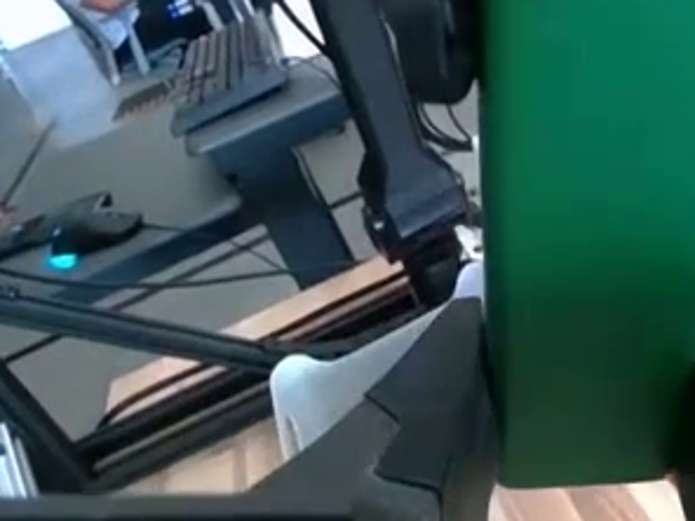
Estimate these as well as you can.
Need to know how much deeper the point at x=17, y=90 is than the point at x=71, y=191.
3.203 m.
Need to know how much deeper the point at x=118, y=235 is than the point at x=376, y=458.
0.940 m.
Estimate depth: the point at x=395, y=158.
0.605 m.
Depth reading at the point at x=351, y=381?
0.621 m.
How far back from the lens is the point at x=437, y=285?
0.680 m.
